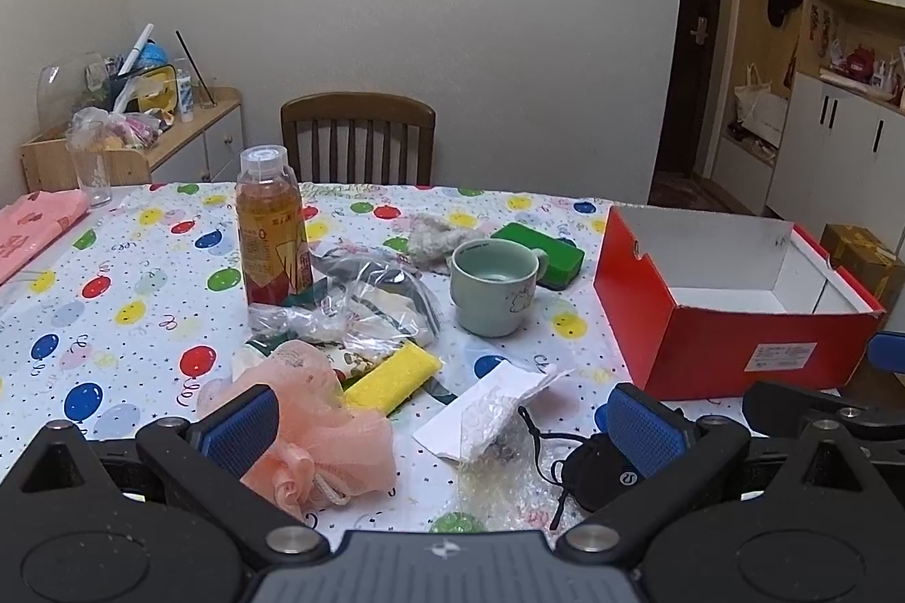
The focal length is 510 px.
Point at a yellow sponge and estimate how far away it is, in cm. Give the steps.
Location: (408, 368)
Edge pixels: (379, 364), (406, 398)
Size in pixels = √((406 − 379)² + (398 − 364)²) = 43 px
True size ≈ 3.8 cm
Distance = focal length × true size ÷ size in pixels = 510 × 3.8 ÷ 43 = 45.1 cm
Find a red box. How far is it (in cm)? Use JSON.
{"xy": [749, 325], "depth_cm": 37.3}
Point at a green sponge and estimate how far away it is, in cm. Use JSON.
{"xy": [564, 257], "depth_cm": 58.8}
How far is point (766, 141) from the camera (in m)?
2.455
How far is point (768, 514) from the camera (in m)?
0.054
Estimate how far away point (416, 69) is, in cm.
133.0
